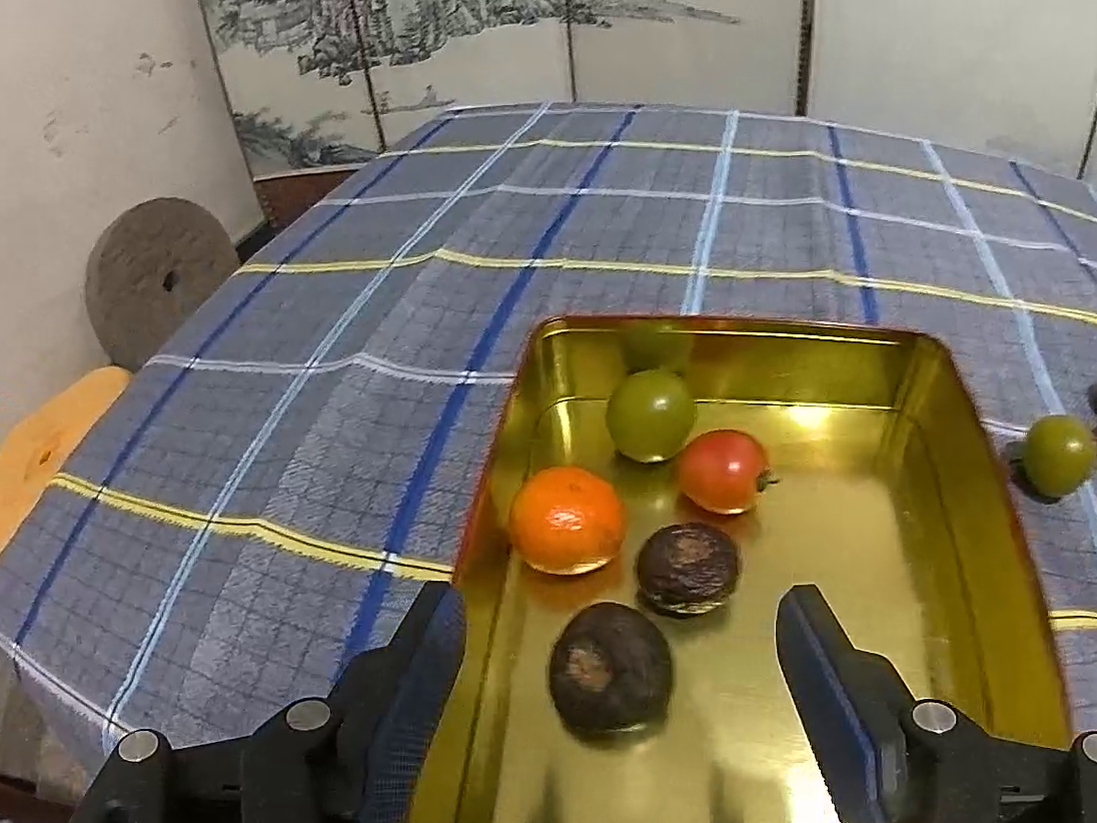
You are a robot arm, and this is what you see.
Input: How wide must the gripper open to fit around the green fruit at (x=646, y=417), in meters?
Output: Approximately 0.035 meters.
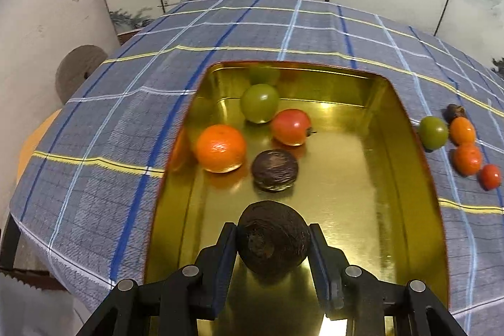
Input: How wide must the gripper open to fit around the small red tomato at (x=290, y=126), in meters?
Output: Approximately 0.034 meters.
